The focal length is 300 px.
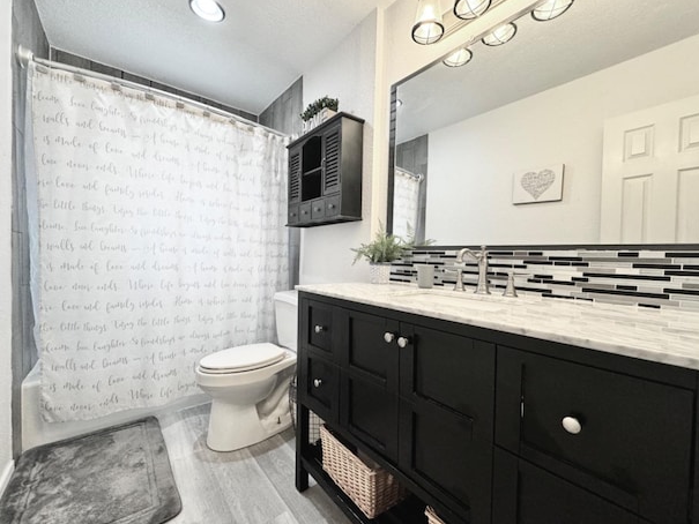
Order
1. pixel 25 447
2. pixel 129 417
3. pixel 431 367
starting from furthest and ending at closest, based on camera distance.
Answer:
pixel 129 417, pixel 25 447, pixel 431 367

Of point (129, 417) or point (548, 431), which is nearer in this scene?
point (548, 431)

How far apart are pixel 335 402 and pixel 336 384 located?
68 millimetres

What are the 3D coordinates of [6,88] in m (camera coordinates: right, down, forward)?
(-1.46, -0.74, 1.29)

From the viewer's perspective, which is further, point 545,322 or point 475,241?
point 475,241

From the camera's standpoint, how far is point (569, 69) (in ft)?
3.37

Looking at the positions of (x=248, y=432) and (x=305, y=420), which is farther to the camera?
(x=248, y=432)

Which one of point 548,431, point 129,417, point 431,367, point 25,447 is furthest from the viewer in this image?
point 129,417

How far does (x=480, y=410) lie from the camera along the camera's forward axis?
672 millimetres

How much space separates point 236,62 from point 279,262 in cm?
146

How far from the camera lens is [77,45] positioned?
2032mm

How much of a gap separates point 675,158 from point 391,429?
1.11m

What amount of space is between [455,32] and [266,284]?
1870 mm

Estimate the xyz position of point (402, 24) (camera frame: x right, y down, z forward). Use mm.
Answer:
(277, -1230, 1565)

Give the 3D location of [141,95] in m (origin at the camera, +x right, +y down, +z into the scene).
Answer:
(-1.21, -0.97, 1.77)

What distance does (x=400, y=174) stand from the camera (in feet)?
5.18

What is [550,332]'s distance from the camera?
1.82ft

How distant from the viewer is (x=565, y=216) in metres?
1.01

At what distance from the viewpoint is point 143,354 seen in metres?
1.79

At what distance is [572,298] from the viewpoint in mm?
996

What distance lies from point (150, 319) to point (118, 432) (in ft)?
2.12

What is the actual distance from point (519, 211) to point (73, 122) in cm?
221

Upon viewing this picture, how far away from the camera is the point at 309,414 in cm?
135
